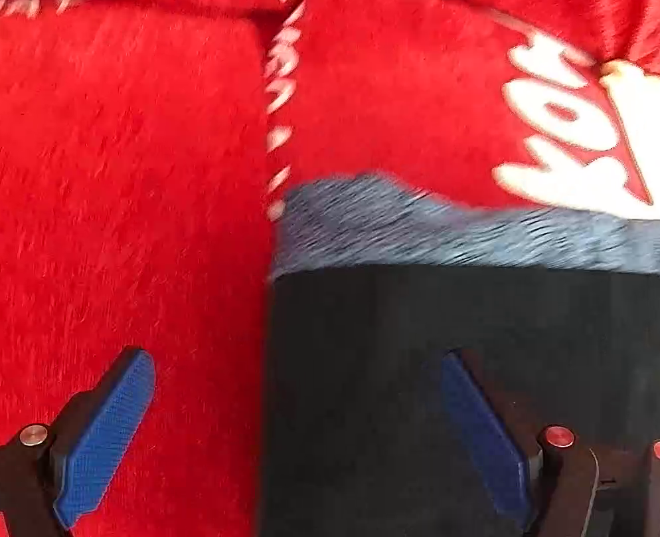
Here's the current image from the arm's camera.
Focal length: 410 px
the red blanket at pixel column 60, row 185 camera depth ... 21.3 centimeters
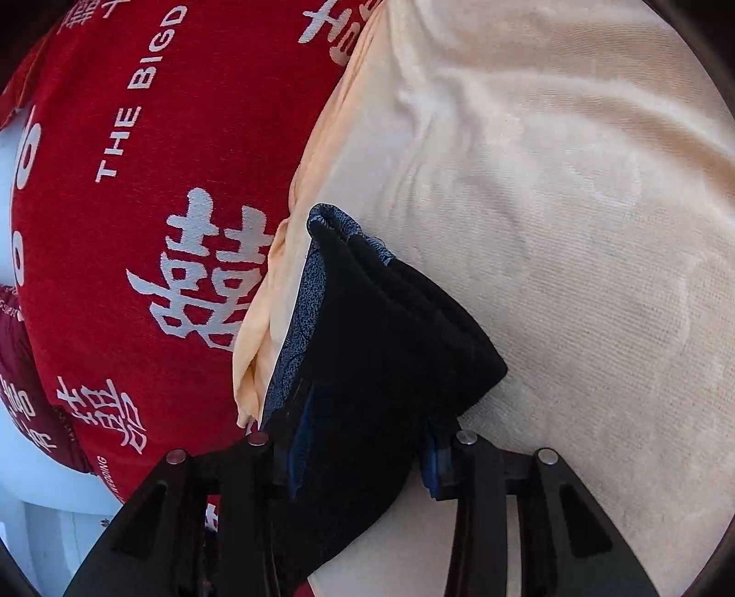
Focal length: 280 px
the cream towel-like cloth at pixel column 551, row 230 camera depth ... 7.9 centimeters
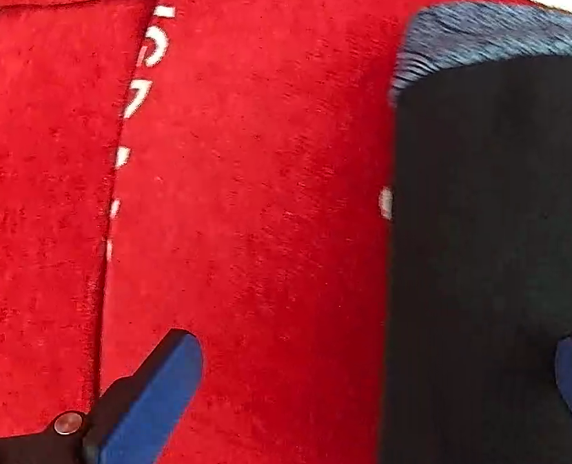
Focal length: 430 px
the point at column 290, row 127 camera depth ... 19.7 centimeters
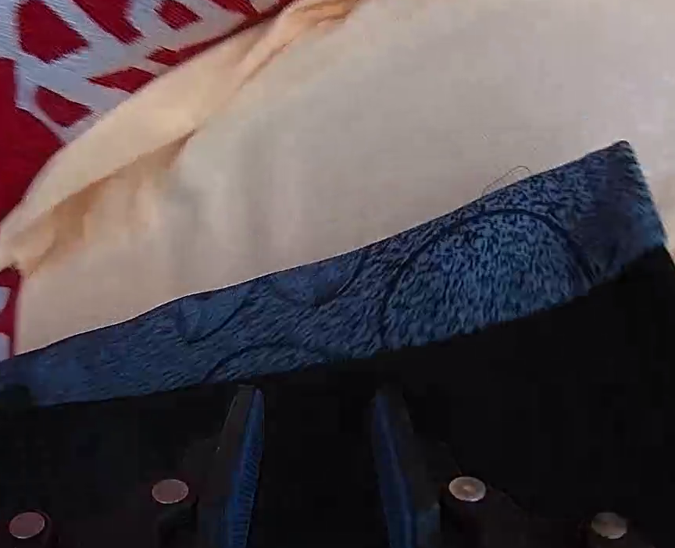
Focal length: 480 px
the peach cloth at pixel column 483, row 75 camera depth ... 16.3 centimeters
